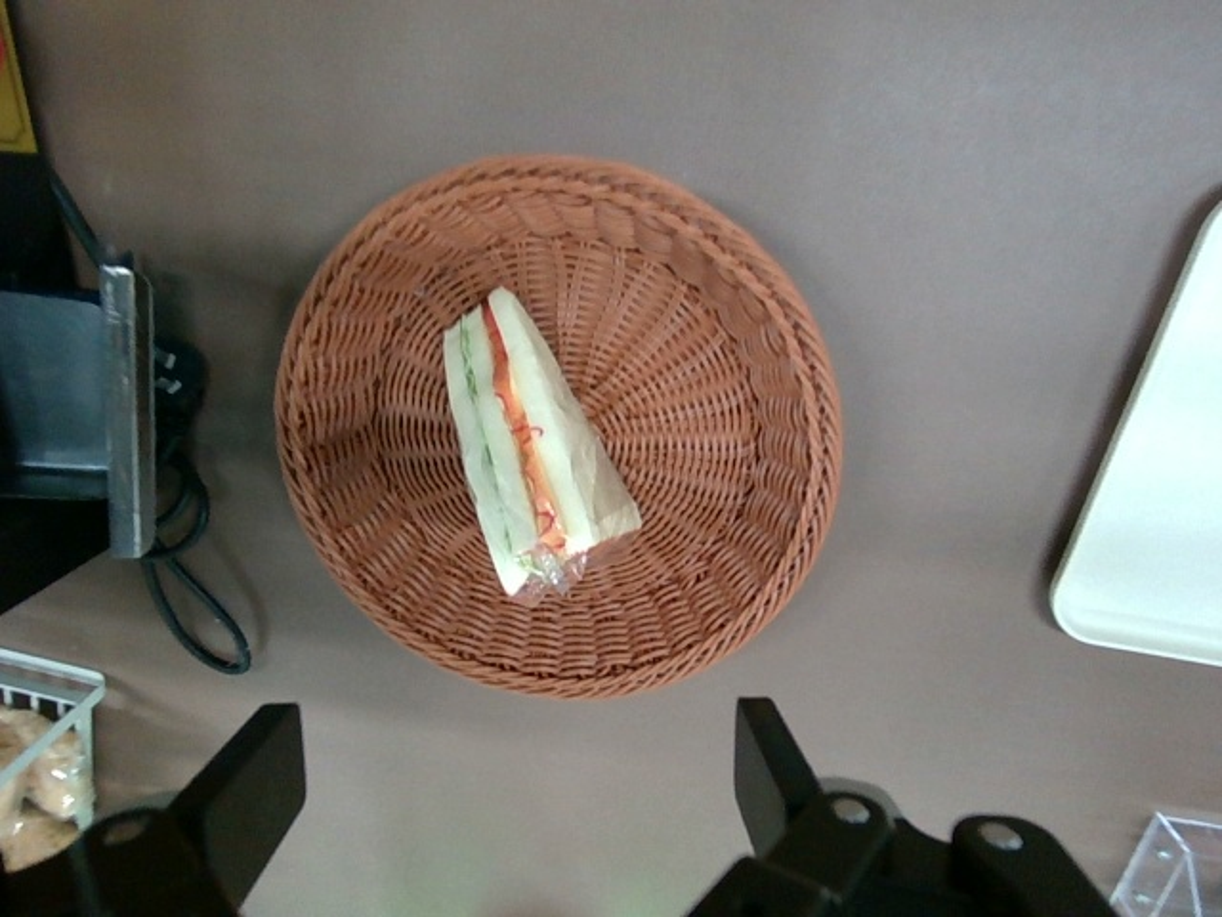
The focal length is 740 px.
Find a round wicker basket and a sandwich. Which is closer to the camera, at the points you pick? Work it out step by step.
Round wicker basket: pixel (747, 323), depth ≈ 36.8 cm
Sandwich: pixel (533, 447), depth ≈ 33.3 cm
Depths: 33.3 < 36.8
Closer: sandwich
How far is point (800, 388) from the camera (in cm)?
35.3
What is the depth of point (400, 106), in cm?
37.7
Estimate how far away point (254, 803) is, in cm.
12.3
